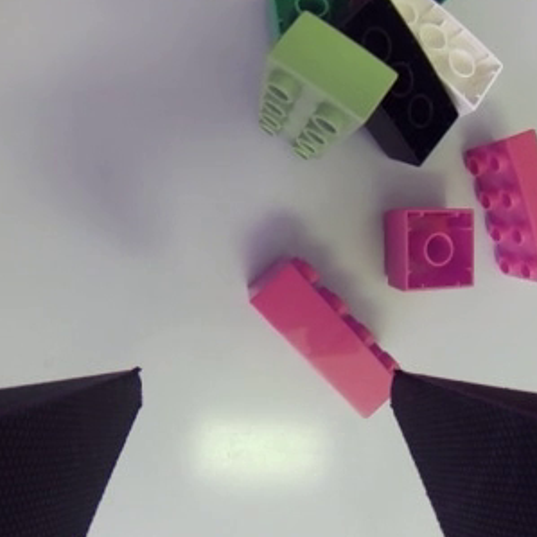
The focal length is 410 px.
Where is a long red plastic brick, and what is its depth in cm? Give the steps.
Position in the image: (297, 304)
Endpoints: (304, 357), (347, 314)
Size in pixels = √((347 - 304)² + (357 - 314)²) = 61 px
Actual size ≈ 2.1 cm
Depth = focal length · actual size / size in pixels = 410 · 2.1 / 61 = 14.1 cm
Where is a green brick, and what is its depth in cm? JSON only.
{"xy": [329, 81], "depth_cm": 9.7}
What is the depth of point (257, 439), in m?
0.175
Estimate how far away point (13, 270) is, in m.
0.157
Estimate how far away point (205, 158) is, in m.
0.159
